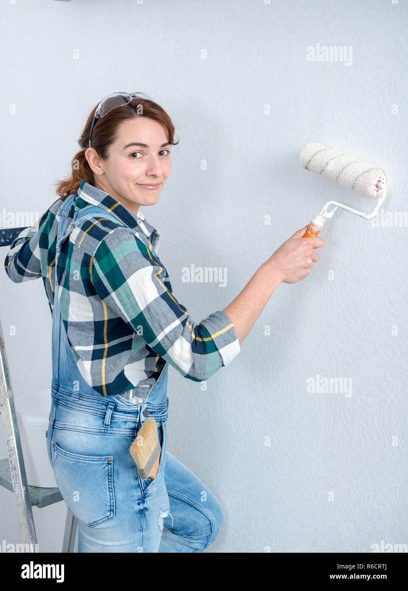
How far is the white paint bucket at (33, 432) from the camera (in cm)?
113.8
